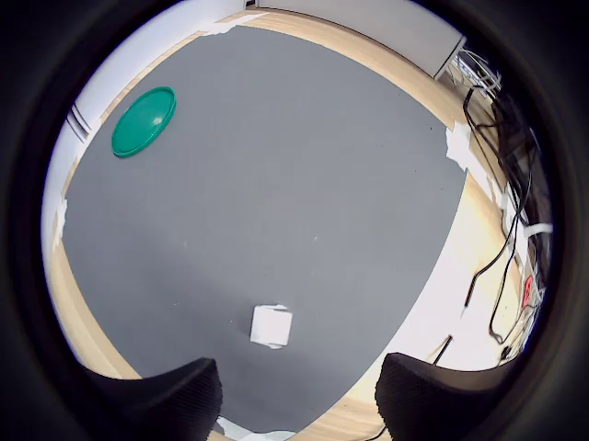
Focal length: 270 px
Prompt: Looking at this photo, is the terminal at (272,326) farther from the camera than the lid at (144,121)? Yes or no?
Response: no

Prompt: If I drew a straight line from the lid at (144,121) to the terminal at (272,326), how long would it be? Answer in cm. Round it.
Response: ~22 centimeters

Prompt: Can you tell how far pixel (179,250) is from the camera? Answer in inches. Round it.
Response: ~7 inches

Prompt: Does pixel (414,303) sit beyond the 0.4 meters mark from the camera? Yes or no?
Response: no

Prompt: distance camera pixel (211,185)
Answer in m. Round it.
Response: ~0.18 meters

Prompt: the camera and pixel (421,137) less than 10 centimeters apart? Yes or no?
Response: no

